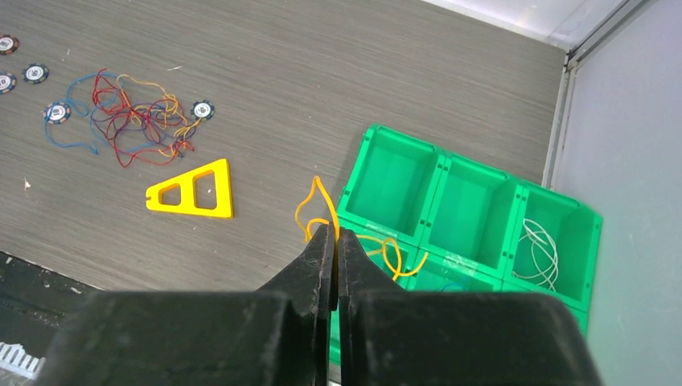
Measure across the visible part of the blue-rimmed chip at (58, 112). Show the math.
Actual size ≈ 4.4 cm
Endpoints: (43, 112), (70, 112)
Size in pixels = 70 - 43 = 27 px
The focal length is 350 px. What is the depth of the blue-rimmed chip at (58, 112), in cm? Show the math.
Distance = focal length * actual size / size in pixels = 350 * 4.4 / 27 = 57.0 cm
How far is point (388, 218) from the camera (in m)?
0.558
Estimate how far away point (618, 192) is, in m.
0.490
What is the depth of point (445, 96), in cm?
63.4
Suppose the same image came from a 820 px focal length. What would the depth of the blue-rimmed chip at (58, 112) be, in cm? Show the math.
Distance = focal length * actual size / size in pixels = 820 * 4.4 / 27 = 133.6 cm
